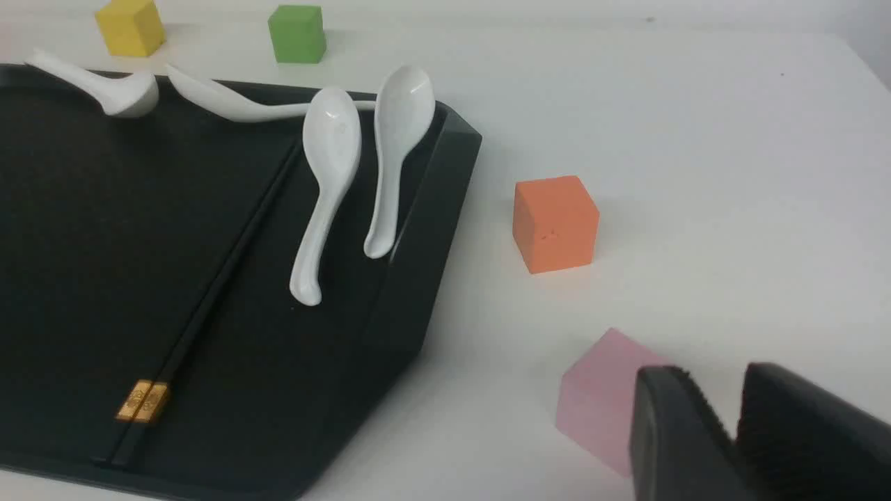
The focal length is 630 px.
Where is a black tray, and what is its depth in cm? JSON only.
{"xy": [83, 230], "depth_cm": 35.2}
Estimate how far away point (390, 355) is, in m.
0.269
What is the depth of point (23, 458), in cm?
25.0
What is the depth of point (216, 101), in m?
0.418
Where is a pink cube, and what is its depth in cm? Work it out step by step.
Location: (598, 403)
Edge pixels: (587, 450), (628, 337)
Size in pixels = sqrt((628 - 587)**2 + (450 - 337)**2) = 120 px
Actual size ~ 4.8 cm
Depth = focal length * actual size / size in pixels = 630 * 4.8 / 120 = 25.2 cm
